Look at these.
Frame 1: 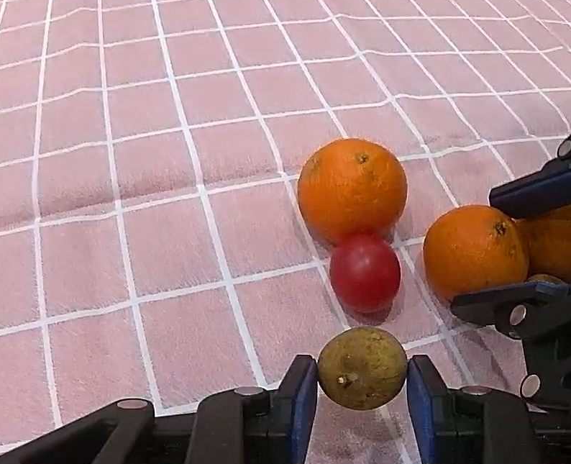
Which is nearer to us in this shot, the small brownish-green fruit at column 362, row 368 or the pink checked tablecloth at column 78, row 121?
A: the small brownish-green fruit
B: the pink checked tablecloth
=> A
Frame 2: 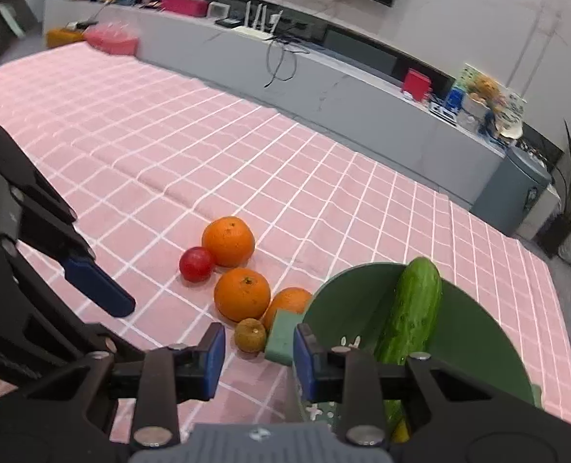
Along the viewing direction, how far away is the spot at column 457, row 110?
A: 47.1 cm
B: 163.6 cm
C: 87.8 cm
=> B
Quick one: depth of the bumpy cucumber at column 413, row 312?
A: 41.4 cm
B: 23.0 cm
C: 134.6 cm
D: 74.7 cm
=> B
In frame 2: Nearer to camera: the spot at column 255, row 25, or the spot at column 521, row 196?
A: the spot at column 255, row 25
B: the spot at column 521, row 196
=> B
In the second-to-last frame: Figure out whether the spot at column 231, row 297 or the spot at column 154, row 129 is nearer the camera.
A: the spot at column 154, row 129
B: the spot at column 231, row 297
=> B
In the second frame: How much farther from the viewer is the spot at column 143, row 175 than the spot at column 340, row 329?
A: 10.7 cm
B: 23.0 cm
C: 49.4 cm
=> A
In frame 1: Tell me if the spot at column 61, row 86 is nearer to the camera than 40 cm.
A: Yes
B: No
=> A
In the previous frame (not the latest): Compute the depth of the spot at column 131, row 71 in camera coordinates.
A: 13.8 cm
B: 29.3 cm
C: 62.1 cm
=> B
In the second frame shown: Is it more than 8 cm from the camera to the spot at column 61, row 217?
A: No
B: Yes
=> B
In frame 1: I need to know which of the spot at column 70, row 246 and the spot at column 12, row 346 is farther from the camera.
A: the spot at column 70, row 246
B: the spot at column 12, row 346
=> A
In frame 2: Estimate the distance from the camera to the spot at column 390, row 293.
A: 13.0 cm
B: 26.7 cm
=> B
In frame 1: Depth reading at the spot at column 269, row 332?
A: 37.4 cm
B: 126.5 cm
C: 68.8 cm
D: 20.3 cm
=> D
